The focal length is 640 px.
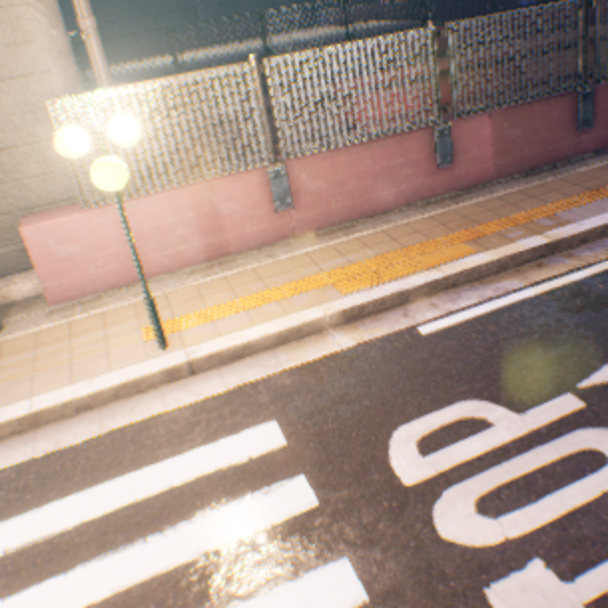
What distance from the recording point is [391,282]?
6.71m

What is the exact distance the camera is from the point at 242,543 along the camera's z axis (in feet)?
14.1

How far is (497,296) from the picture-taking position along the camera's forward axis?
255 inches

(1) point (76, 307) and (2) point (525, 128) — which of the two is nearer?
(1) point (76, 307)

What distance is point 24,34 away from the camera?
25.4ft

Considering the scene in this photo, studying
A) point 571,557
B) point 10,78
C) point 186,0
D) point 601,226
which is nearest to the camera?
point 571,557

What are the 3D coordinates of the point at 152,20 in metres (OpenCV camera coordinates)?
(-10.67, -20.39, 45.67)

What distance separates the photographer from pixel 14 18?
7.65m

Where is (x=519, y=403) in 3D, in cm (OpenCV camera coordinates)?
(171, 77, 494)

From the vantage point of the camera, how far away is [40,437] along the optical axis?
575cm

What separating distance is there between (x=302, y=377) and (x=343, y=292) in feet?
4.05

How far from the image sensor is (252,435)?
17.2 feet

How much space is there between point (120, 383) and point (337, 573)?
2.87 m

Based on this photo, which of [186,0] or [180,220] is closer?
[180,220]

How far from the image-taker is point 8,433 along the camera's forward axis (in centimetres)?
580

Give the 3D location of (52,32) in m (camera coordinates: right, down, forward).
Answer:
(-3.02, -3.32, 7.86)

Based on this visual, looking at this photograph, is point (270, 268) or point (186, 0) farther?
point (186, 0)

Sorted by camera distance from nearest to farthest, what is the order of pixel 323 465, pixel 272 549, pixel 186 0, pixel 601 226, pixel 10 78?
pixel 272 549
pixel 323 465
pixel 601 226
pixel 10 78
pixel 186 0

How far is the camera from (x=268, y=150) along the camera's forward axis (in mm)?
7505

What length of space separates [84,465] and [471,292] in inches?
157

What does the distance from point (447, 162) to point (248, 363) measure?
4154mm

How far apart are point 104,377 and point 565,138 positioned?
708 centimetres

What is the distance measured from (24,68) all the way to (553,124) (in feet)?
23.1
